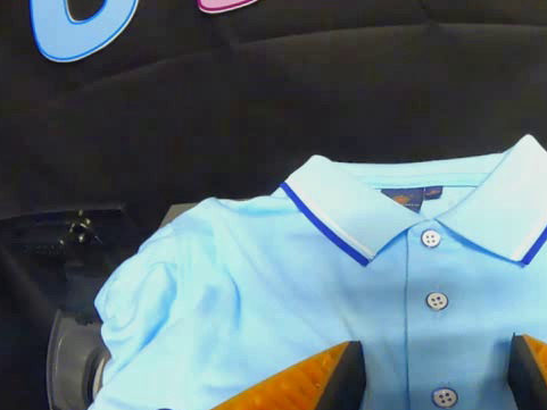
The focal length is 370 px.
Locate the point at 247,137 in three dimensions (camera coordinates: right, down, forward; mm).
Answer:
(-74, -187, 918)

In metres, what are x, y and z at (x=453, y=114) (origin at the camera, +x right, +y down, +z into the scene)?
(0.410, -0.250, 0.760)

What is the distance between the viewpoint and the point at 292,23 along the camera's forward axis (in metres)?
0.678

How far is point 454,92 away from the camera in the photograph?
28.25 inches

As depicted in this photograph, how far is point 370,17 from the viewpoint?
24.99 inches

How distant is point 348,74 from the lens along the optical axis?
74.3cm

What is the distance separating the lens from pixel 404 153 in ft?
2.866

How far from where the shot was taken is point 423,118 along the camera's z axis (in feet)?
2.579

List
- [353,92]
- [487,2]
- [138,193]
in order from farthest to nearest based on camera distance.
[138,193] > [353,92] > [487,2]

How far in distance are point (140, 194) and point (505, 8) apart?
115.4 cm

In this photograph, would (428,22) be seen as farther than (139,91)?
No

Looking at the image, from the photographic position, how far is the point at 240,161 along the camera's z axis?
981mm

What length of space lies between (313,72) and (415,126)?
11.42 inches

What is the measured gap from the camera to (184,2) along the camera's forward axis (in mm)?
666

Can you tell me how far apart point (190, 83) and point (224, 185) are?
1.155ft

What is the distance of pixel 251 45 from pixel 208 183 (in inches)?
18.37

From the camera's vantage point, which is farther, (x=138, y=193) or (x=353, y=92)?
(x=138, y=193)

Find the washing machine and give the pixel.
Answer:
(72, 362)
